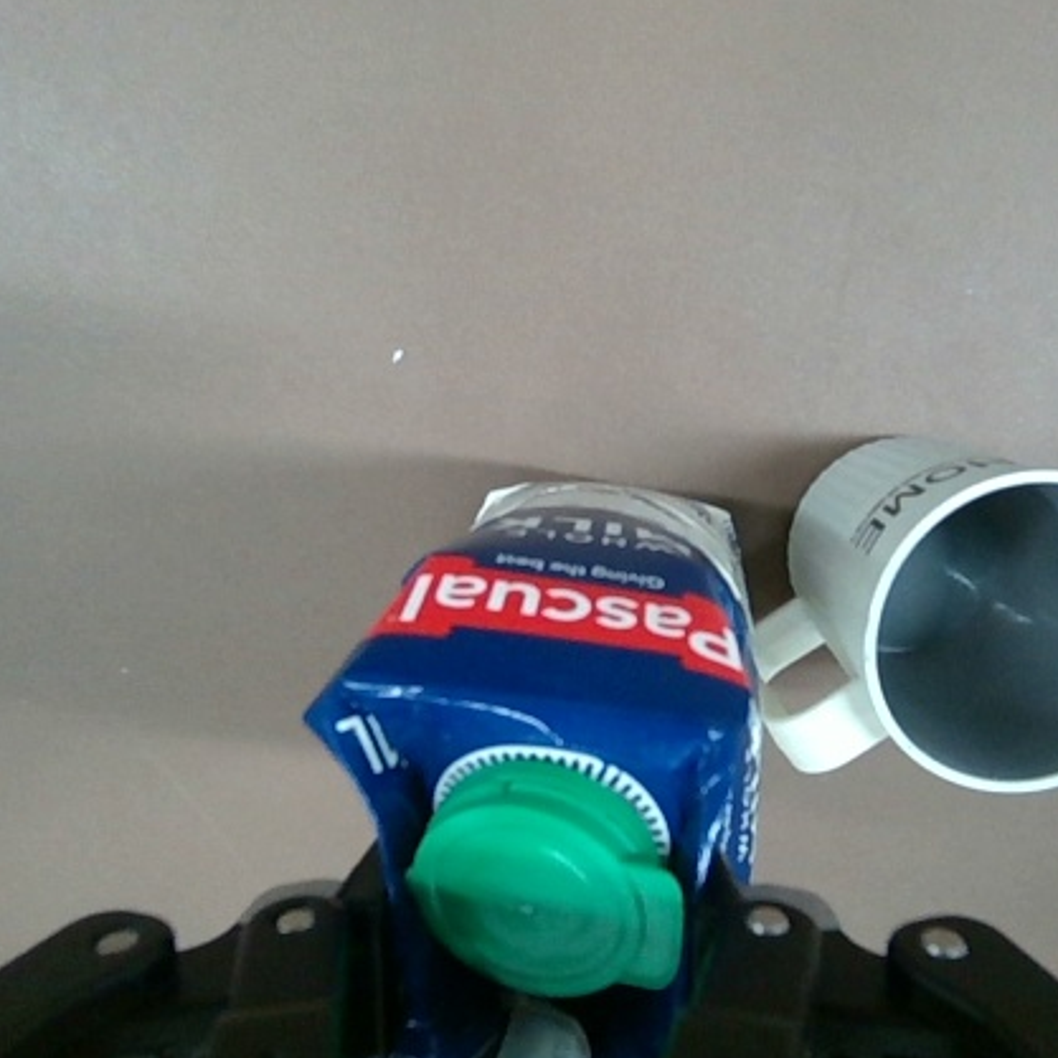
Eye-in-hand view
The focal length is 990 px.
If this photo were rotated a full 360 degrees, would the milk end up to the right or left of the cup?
left

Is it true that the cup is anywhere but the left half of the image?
yes

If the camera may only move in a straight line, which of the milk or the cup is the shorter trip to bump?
the milk

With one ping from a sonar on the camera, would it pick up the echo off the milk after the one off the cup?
no

